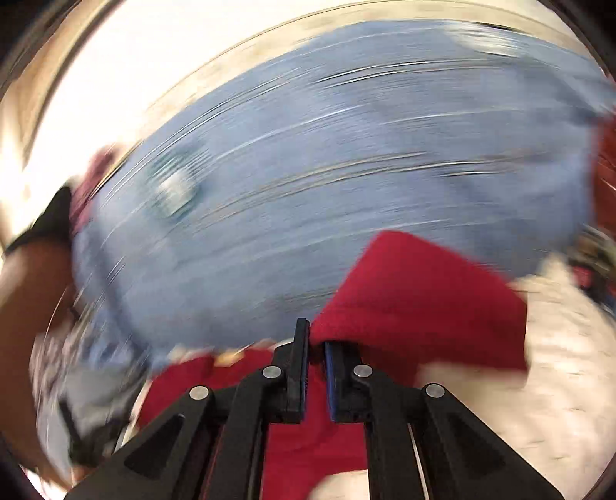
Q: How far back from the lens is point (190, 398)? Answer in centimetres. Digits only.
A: 5.9
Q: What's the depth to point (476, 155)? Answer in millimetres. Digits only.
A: 232
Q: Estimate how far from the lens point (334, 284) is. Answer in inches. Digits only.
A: 12.6
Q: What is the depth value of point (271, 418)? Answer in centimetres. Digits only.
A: 6.4
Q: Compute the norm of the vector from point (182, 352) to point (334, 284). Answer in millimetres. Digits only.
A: 361
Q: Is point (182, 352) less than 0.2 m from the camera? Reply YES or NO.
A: NO
